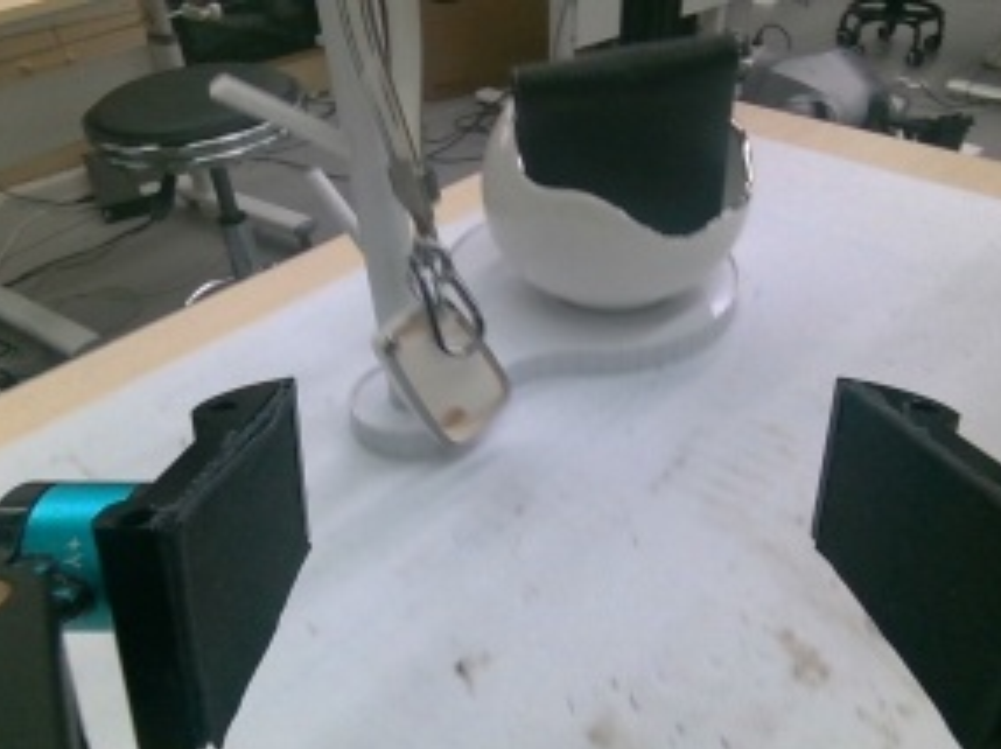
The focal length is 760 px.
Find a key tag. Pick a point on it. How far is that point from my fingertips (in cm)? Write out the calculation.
Where the fingertips would meet: at (558, 470), depth ≈ 11.4 cm
Key tag: at (449, 383), depth ≈ 32.5 cm
Ahead = object depth - fingertip depth = 32.5 - 11.4 = 21.1 cm
Right of the fingertips ≈ -2.9 cm
Down from the fingertips ≈ -2.3 cm
Total distance = √(ahead² + right² + down²) = √(21.1² + (-2.9)² + (-2.3)²) = 21.4 cm
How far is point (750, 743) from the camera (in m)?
0.237
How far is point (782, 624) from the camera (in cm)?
26.8
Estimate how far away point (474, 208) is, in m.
0.536
